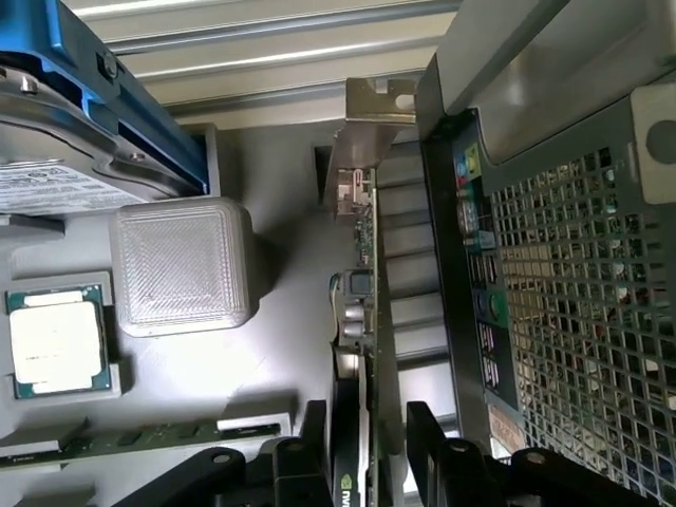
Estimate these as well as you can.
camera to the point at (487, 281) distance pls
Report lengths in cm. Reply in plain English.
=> The distance from the camera to the point at (487, 281) is 20.0 cm.
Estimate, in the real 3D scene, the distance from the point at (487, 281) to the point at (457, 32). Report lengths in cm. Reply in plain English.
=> Going straight from the point at (487, 281) to the point at (457, 32) covers 11.0 cm.
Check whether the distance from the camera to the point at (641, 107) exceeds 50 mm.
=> Yes
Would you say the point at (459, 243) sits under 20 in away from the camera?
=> Yes
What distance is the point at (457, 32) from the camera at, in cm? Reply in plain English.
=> The depth of the point at (457, 32) is 16.2 cm.
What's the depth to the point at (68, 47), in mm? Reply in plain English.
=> The distance between the lens and the point at (68, 47) is 89 mm.
